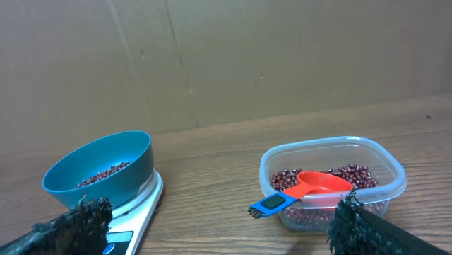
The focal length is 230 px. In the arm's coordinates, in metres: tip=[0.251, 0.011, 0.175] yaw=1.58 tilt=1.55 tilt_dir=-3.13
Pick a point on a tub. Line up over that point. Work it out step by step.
Tub: pixel (304, 218)
Going straight down, the gripper lands: below the picture
Error right in the picture ≈ 0.064 m
Error up in the picture ≈ 0.123 m
Picture right, in the arm's axes = (cos(yaw), sin(yaw)) = (cos(1.58), sin(1.58)) = (-0.009, 1.000)
Picture up, in the arm's axes = (-sin(yaw), cos(yaw)) = (-1.000, -0.009)
Move = error right × picture right + error up × picture up = 0.064 × (-0.009, 1.000) + 0.123 × (-1.000, -0.009) = (-0.124, 0.063) m
Goal = tip + move = (0.251, 0.011) + (-0.124, 0.063) = (0.127, 0.074) m
Distance to move = √((-0.124)² + 0.063²) = 0.139 m
Lined up to begin with (within 0.02 m)? 0.139 ≥ 0.02, so no
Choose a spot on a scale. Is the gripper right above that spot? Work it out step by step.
Scale: pixel (138, 212)
Going straight down, the gripper lands: below the picture
Error right in the picture ≈ -0.170 m
Error up in the picture ≈ 0.190 m
Picture right, in the arm's axes = (cos(yaw), sin(yaw)) = (cos(1.58), sin(1.58)) = (-0.009, 1.000)
Picture up, in the arm's axes = (-sin(yaw), cos(yaw)) = (-1.000, -0.009)
Move = error right × picture right + error up × picture up = -0.170 × (-0.009, 1.000) + 0.190 × (-1.000, -0.009) = (-0.188, -0.172) m
Goal = tip + move = (0.251, 0.011) + (-0.188, -0.172) = (0.063, -0.161) m
Distance to move = √((-0.188)² + (-0.172)²) = 0.255 m
Lined up (within 0.02 m)? 0.255 ≥ 0.02, so no
